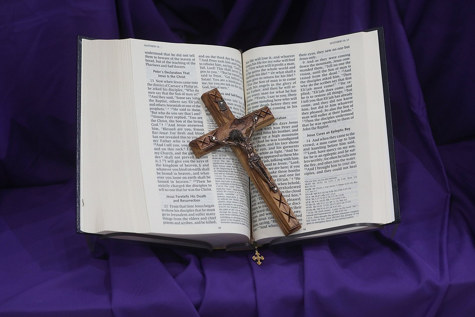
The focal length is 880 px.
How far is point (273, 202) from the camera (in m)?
0.957
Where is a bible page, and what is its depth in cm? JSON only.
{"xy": [322, 132], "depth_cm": 98.9}
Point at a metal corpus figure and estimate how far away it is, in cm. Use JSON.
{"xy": [248, 151], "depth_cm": 96.7}
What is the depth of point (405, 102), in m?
1.092
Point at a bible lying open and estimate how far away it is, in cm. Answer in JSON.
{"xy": [217, 185], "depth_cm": 96.0}
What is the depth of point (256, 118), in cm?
97.7
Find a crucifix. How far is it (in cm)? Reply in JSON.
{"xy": [245, 152], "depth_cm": 97.0}
